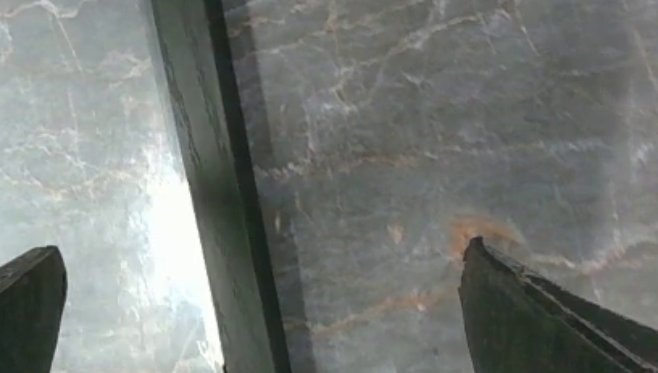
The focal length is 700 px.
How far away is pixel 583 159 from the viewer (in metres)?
0.186

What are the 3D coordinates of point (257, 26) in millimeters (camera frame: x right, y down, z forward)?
(-20, -44, 190)

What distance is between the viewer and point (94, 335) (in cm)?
21.4

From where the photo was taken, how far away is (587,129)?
0.605 feet

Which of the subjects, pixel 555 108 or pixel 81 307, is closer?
pixel 555 108

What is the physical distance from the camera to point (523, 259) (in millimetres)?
193

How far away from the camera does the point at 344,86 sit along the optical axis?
190 millimetres

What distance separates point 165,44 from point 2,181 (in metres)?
0.069

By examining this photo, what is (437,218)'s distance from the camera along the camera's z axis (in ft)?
0.634

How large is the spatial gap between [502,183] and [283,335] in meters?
0.076

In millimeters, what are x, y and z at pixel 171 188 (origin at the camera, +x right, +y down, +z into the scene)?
(-46, 0, 201)

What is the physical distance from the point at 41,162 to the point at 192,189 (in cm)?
4.9

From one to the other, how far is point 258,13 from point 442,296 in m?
0.093

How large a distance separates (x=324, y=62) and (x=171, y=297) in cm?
8.4

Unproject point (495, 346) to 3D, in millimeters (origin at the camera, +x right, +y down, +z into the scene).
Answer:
(30, 29, 129)

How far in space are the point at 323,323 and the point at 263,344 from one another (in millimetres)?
18

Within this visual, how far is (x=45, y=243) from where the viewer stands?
0.688 feet

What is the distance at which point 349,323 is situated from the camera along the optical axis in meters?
0.202

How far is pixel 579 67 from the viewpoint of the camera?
182 millimetres
